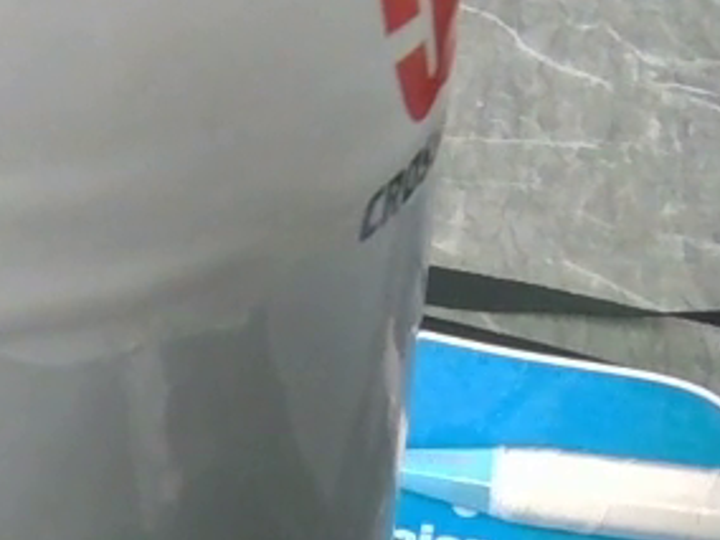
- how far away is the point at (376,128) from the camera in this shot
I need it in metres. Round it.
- Approximately 0.06 metres.
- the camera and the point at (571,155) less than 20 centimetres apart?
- No.
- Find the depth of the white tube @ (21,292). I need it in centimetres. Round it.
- Approximately 5 centimetres.
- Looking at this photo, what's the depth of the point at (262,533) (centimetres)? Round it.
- Approximately 7 centimetres.
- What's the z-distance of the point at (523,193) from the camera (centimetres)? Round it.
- Approximately 48 centimetres.
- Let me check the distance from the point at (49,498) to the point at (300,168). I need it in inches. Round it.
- Approximately 1 inch.
